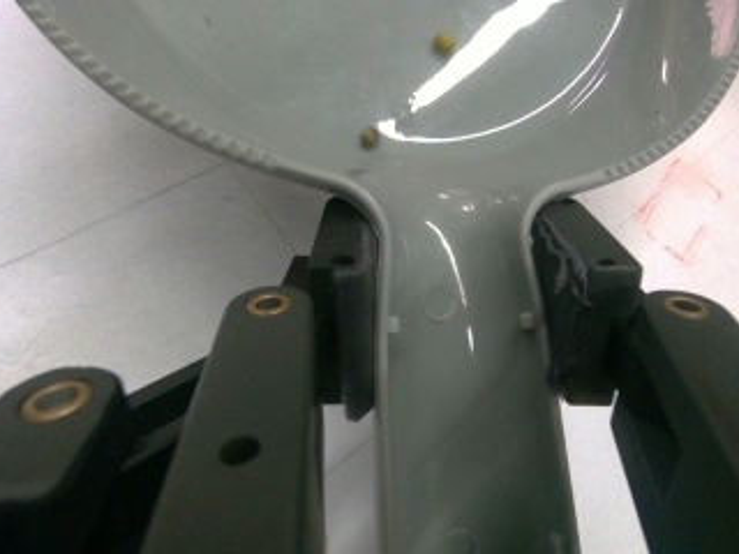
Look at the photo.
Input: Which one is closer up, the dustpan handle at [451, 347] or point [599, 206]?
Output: the dustpan handle at [451, 347]
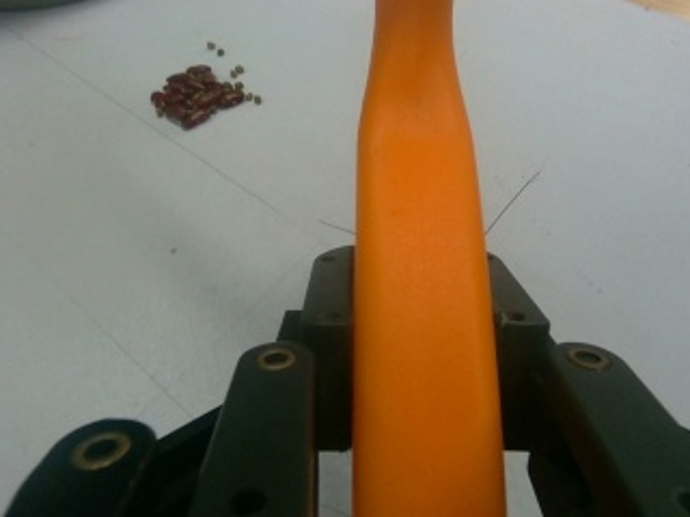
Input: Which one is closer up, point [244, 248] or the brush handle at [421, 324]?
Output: the brush handle at [421, 324]
